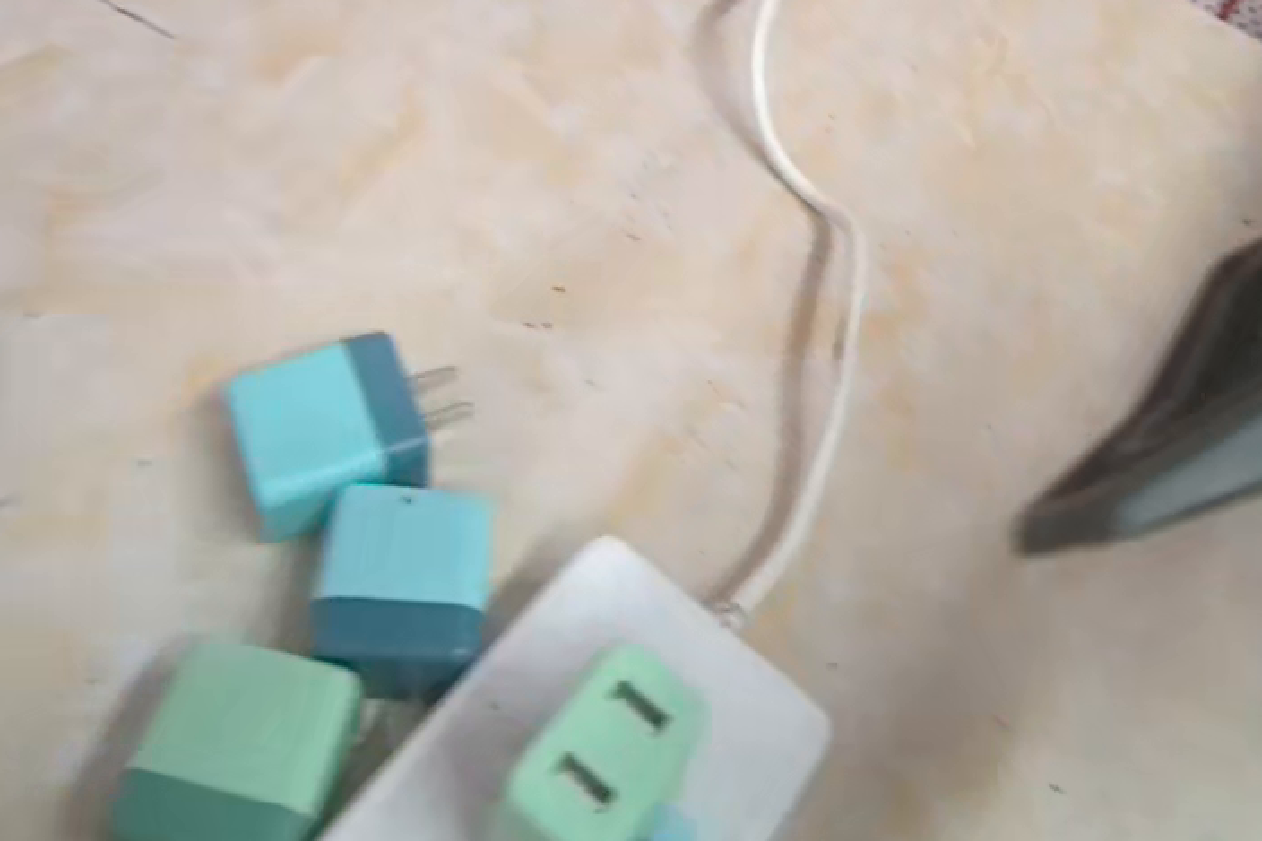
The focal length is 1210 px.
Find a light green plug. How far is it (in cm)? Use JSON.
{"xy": [594, 779], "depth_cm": 23.6}
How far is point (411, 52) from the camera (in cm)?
45.1
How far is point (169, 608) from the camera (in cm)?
31.0
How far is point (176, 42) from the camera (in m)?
0.427
